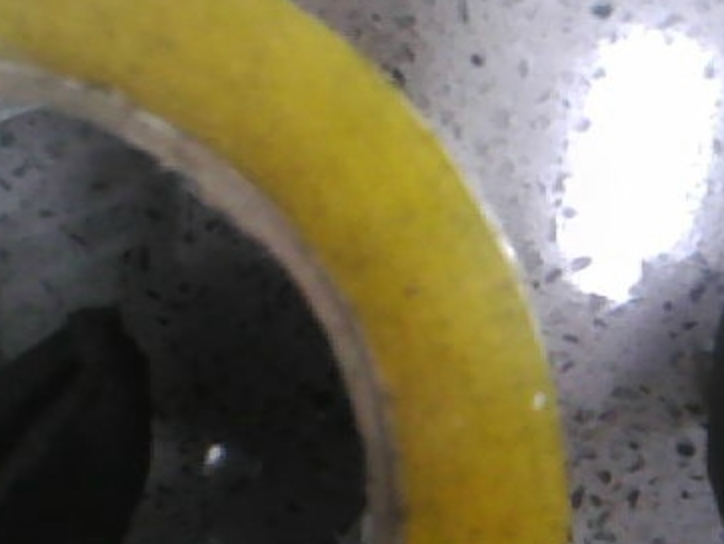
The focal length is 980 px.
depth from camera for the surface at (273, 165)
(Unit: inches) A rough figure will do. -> 3 inches
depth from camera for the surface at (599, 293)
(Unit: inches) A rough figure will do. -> 5 inches
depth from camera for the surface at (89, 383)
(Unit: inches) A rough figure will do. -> 4 inches
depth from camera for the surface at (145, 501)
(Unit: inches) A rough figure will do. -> 6 inches
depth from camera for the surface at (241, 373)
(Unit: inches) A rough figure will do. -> 5 inches
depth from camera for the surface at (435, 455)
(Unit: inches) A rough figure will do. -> 3 inches
